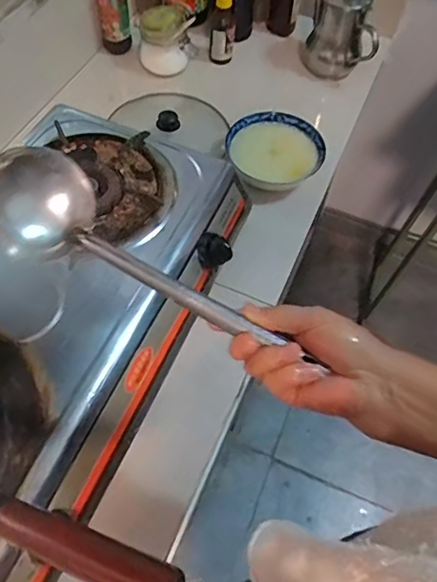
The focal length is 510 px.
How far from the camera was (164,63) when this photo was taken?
1.007 metres

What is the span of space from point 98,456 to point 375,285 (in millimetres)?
1195

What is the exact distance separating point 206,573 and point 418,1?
4.304 ft

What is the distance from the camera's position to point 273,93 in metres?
1.140

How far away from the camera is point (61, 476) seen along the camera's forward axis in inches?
22.36

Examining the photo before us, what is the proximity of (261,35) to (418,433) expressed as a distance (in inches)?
37.01

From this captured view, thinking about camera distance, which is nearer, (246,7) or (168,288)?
(168,288)

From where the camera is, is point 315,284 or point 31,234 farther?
point 315,284

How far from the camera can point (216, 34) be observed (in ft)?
3.272

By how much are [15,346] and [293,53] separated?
0.831m

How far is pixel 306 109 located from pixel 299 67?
95 millimetres

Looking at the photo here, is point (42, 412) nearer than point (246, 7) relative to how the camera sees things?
Yes

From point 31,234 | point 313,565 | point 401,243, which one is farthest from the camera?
point 401,243

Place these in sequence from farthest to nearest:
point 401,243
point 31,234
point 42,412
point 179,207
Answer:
point 401,243
point 179,207
point 42,412
point 31,234

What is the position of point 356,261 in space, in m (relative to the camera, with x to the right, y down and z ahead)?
(0.427, -0.093, 1.572)

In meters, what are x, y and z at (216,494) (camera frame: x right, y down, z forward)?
(-0.005, 0.509, 1.280)

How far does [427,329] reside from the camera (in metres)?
1.600

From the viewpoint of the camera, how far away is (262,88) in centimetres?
114.5

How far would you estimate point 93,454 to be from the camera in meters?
0.601

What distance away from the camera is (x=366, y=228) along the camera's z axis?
155.3 cm

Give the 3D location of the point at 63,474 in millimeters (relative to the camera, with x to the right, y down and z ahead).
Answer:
(-175, 206, 571)

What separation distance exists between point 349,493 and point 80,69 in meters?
1.198

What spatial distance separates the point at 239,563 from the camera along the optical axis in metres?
1.223
